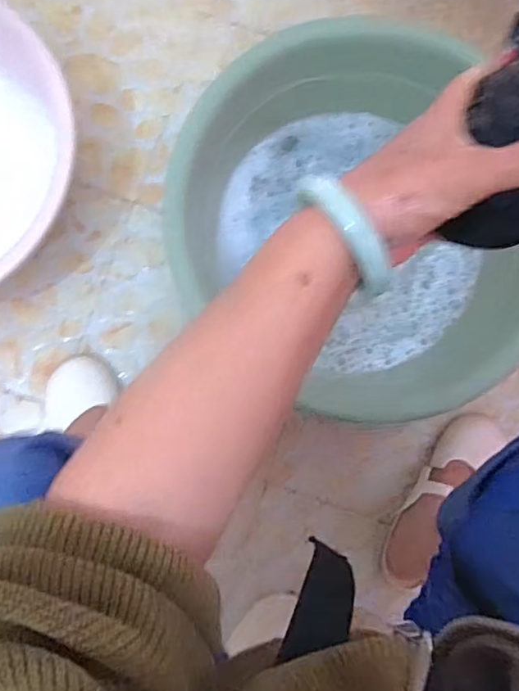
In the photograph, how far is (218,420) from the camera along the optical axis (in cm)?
26.6

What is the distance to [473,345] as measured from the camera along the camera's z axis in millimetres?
706

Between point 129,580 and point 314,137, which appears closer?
point 129,580

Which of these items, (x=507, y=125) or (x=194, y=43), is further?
(x=194, y=43)

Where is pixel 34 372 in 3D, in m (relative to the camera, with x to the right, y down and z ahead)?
(-0.308, 0.037, 0.777)

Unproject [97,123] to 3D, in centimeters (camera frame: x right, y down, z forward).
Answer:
(-23.0, -31.6, 79.1)

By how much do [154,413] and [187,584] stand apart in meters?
0.07

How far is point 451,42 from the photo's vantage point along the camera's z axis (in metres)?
0.69

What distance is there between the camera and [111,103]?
2.607 ft

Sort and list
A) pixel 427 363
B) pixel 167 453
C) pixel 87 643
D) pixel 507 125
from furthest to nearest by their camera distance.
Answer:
pixel 427 363 → pixel 507 125 → pixel 167 453 → pixel 87 643

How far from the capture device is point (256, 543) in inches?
30.58

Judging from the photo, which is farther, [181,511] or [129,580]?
[181,511]

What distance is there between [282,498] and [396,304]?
0.30 m

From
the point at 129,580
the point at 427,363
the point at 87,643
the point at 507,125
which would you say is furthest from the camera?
the point at 427,363

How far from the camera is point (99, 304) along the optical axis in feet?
2.49

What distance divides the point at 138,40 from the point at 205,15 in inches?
4.10

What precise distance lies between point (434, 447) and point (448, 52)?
1.639ft

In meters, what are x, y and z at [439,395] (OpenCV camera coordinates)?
(0.212, 0.058, 0.681)

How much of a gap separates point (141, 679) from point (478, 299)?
66.3 cm

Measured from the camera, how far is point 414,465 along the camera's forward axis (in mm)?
772

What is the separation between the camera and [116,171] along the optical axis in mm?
795

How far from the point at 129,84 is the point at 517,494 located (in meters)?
0.72

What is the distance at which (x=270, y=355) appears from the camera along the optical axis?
27.6cm
